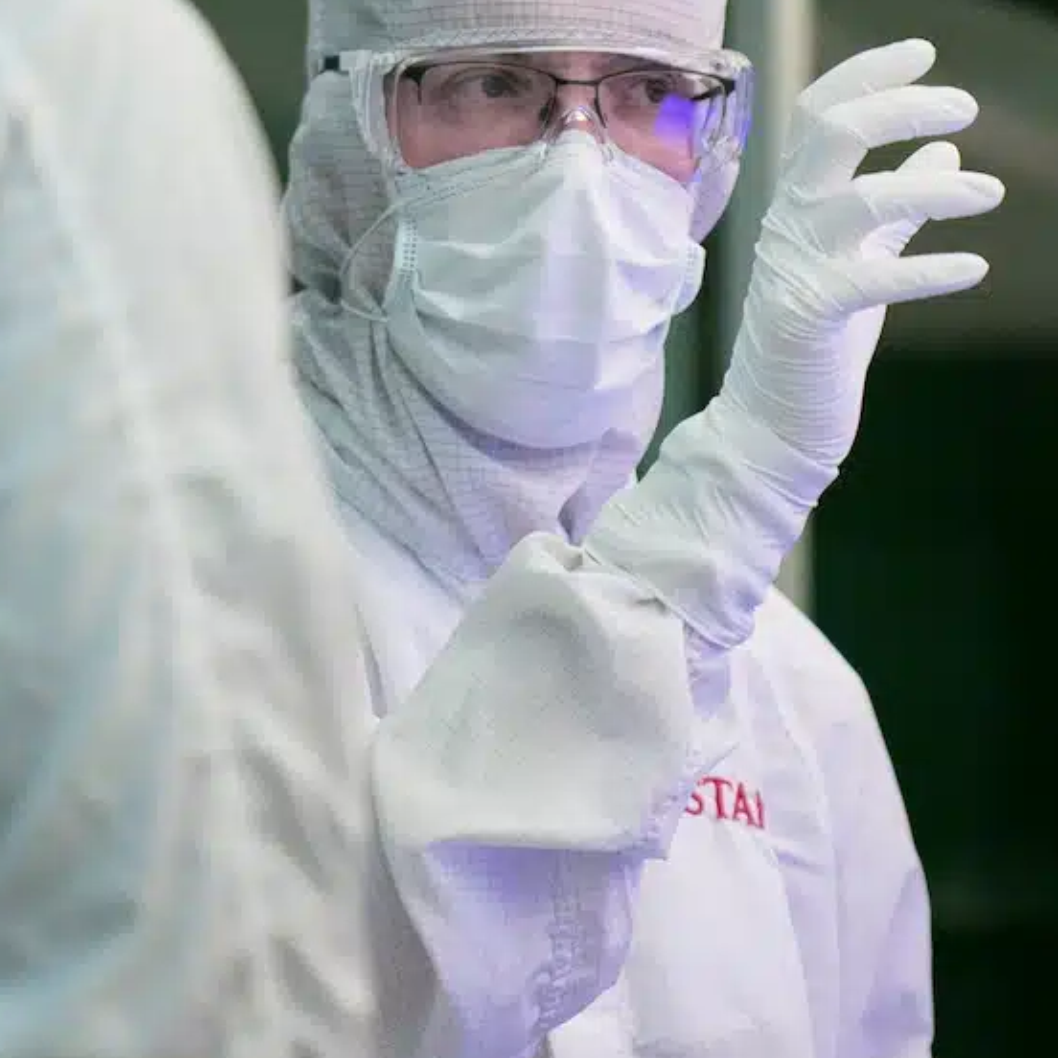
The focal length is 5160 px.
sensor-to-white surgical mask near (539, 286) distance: 1.90 meters
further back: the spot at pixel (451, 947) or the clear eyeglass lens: the clear eyeglass lens
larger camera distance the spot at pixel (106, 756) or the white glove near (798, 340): the white glove near (798, 340)
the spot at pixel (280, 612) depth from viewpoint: 1.39 meters
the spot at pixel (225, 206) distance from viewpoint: 1.42 meters
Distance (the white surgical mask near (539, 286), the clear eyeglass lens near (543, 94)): 0.10 meters
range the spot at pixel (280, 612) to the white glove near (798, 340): 0.48 meters
